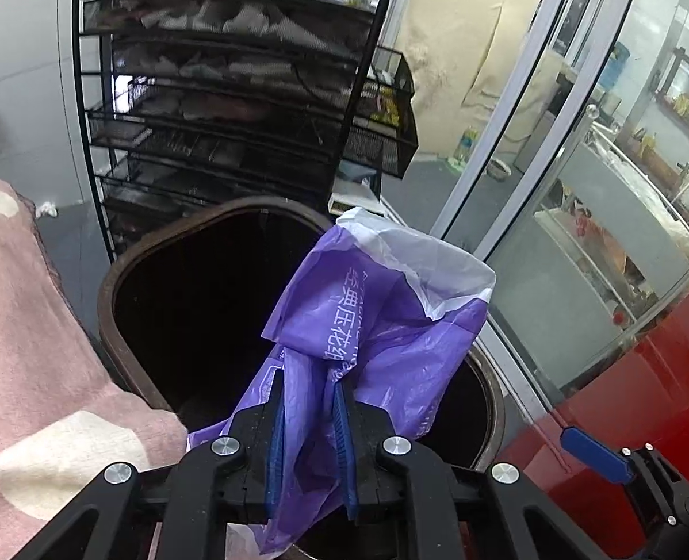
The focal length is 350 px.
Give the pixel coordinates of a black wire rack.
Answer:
(231, 94)

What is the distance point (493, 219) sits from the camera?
1.07 metres

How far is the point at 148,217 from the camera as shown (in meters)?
0.62

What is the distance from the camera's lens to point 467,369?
26.6cm

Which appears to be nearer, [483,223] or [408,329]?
[408,329]

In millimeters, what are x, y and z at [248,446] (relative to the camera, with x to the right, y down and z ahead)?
(-22, 39, 75)

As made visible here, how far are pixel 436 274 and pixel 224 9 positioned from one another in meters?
0.47

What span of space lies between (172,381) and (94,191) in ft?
1.58

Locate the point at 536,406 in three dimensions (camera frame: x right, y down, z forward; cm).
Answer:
(62.5, 39.5, 96.4)

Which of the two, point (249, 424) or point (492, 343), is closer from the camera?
point (249, 424)

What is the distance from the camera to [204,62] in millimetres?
417

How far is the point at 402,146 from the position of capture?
49.0cm

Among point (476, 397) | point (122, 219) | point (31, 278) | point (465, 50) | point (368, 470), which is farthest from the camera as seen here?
point (465, 50)

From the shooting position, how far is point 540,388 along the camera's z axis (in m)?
0.99

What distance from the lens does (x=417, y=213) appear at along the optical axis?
1.51 meters

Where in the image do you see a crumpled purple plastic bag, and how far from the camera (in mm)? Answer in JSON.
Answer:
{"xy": [369, 318], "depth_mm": 121}

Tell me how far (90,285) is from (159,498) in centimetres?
109.4

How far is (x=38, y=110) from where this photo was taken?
702 mm

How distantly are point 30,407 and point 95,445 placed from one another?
0.162 feet
